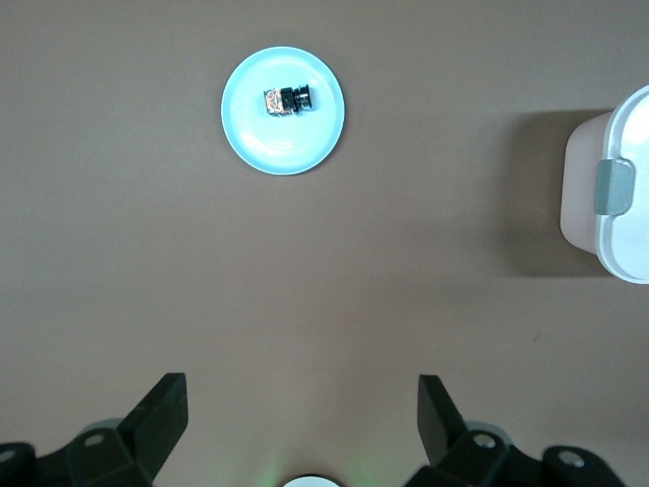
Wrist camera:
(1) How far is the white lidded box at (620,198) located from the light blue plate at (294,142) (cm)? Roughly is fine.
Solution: 43 centimetres
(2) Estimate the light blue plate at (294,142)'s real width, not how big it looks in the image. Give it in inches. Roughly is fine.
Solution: About 7 inches.
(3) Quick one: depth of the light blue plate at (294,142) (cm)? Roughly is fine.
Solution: Its depth is about 60 centimetres.
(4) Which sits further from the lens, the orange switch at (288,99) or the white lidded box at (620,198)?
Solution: The orange switch.
